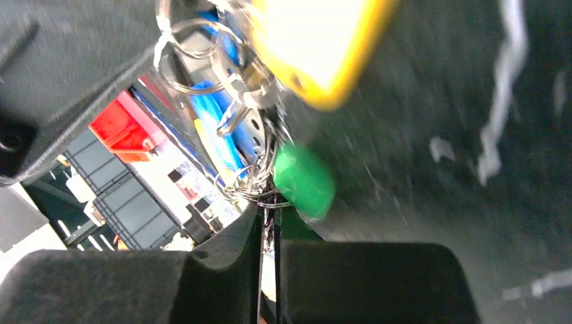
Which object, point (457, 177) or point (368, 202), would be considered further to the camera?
point (368, 202)

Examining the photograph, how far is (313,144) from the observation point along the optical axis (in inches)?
3.57

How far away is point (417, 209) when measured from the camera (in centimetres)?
7.2

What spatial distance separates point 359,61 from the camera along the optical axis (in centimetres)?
5.4

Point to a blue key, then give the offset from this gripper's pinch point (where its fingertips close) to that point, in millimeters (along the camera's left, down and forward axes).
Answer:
(212, 127), offset (26, -35, -17)

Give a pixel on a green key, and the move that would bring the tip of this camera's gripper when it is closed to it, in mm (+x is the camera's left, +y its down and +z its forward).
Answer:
(303,179), offset (-14, -13, -44)

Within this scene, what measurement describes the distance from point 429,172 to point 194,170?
0.39 m

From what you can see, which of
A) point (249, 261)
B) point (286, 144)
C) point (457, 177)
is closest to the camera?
point (457, 177)

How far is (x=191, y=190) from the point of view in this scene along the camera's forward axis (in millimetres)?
799

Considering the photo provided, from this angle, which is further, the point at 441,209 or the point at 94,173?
the point at 94,173

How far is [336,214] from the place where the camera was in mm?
116

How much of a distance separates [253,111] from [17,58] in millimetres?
64

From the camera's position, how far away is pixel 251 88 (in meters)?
0.09

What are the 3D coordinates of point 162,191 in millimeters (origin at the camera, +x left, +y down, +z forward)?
(865, 183, 2028)

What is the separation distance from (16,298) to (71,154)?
9.036 feet

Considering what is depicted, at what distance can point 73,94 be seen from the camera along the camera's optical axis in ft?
0.28

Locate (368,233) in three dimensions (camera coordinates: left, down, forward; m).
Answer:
(-0.030, 0.024, 0.105)

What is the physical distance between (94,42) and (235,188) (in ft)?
0.30

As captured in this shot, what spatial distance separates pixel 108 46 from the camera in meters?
0.07
